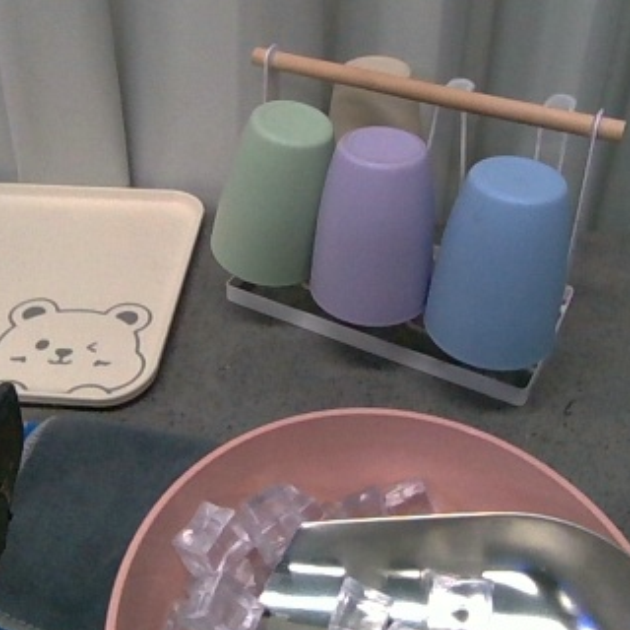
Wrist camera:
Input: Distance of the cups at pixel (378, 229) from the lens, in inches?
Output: Roughly 18.0 in.
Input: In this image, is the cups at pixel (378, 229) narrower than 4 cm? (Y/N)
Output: N.
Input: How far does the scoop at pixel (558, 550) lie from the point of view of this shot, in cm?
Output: Roughly 28.8 cm.
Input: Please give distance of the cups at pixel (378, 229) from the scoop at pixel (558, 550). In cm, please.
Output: Roughly 21.0 cm.
